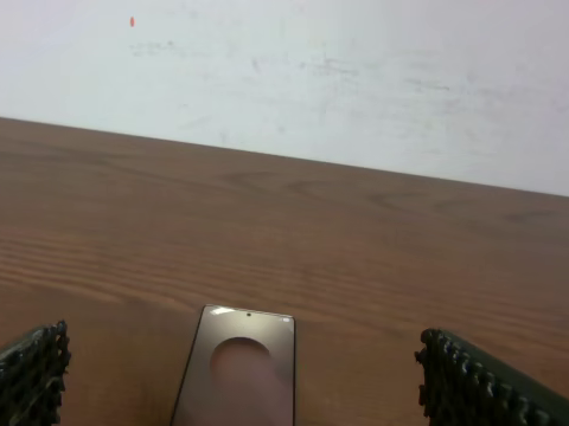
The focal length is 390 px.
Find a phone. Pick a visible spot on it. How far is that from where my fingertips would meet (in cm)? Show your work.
Where the fingertips would meet: at (249, 349), depth ≈ 9.5 cm
Phone: at (238, 380), depth ≈ 26.9 cm
Ahead = object depth - fingertip depth = 26.9 - 9.5 = 17.4 cm
Right of the fingertips ≈ -0.9 cm
Down from the fingertips ≈ 8.4 cm
Total distance = √(ahead² + right² + down²) = √(17.4² + (-0.9)² + 8.4²) = 19.3 cm
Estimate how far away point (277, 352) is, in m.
0.292
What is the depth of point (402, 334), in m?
0.324
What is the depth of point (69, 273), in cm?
33.5
